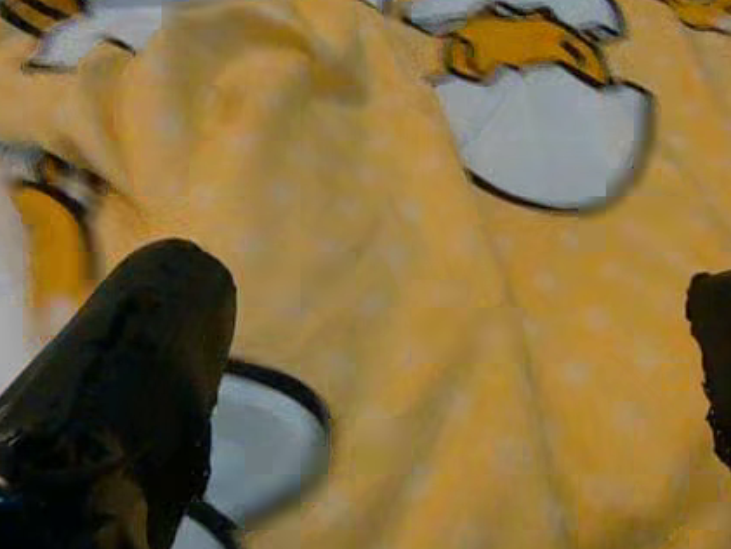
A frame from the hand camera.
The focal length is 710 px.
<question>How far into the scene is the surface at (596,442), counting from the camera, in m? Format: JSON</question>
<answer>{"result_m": 0.261}</answer>
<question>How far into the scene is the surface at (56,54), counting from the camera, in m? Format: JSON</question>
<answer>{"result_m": 0.358}</answer>
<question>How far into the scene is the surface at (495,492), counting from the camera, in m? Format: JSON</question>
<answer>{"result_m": 0.251}</answer>
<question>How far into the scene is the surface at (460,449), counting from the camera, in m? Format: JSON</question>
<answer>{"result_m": 0.255}</answer>
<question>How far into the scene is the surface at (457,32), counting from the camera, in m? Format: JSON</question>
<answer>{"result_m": 0.424}</answer>
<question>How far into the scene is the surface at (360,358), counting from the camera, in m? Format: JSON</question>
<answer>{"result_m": 0.260}</answer>
